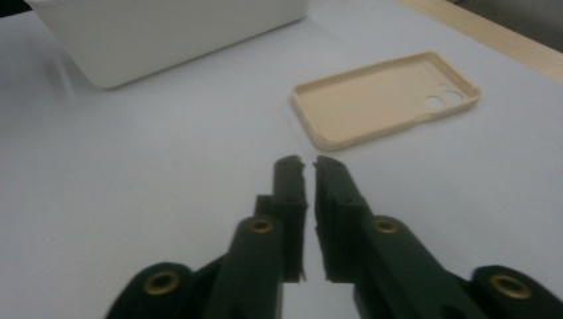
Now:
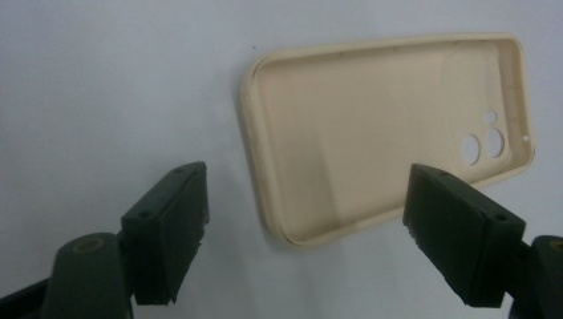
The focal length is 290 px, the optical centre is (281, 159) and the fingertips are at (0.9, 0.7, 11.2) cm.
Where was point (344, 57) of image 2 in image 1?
[337, 80]
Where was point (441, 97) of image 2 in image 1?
[402, 89]
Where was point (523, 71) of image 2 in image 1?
[447, 60]
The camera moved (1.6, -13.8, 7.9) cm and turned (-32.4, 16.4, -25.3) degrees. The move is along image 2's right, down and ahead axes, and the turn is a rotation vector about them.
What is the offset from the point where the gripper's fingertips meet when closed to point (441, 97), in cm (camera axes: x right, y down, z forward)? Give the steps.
Match in image 1: (402, 89)
Lens distortion: small
With the camera's turn undone = (402, 89) rotated by (32.4, -16.4, 25.3) degrees = (395, -50)
Shift in y = -50 − 97 = -147 px
Pixels from centre = -50 − 159 = -209 px
Depth = (focal length × move down − pixels from centre × move ahead) ÷ shift = (290 × (-13.8) − (-209) × 7.9) ÷ (-147) = (-4002 − (-1651.1)) ÷ (-147) = -2350.9 ÷ (-147) = 16.0 cm
Right of the camera = (x − centre x) × depth ÷ focal length = (441 − 281) × 16.0 ÷ 290 = 8.8 cm
Down from the camera = (y − centre y) × depth ÷ focal length = (97 − 159) × 16.0 ÷ 290 = -3.4 cm
From the fingertips = (right, down, depth) − fingertips = (8.8, -3.4, 16.0) − (0.9, 0.7, 11.2) = (7.9, -4.1, 4.8) cm
Between the fingers? no
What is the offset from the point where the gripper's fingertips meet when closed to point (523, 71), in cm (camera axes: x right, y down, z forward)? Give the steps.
Match in image 1: (447, 60)
Lens distortion: small
With the camera's turn undone = (447, 60) rotated by (32.4, -16.4, 25.3) degrees = (454, -56)
Shift in y = -56 − 71 = -127 px
Pixels from centre = -56 − 159 = -215 px
Depth = (focal length × move down − pixels from centre × move ahead) ÷ shift = (290 × (-13.8) − (-215) × 7.9) ÷ (-127) = (-4002 − (-1698.5)) ÷ (-127) = -2303.5 ÷ (-127) = 18.1 cm
Right of the camera ≈ 15.3 cm
Down from the camera ≈ -5.6 cm
From the fingertips = (right, down, depth) − fingertips = (15.3, -5.6, 18.1) − (0.9, 0.7, 11.2) = (14.4, -6.3, 6.9) cm
Between the fingers? no
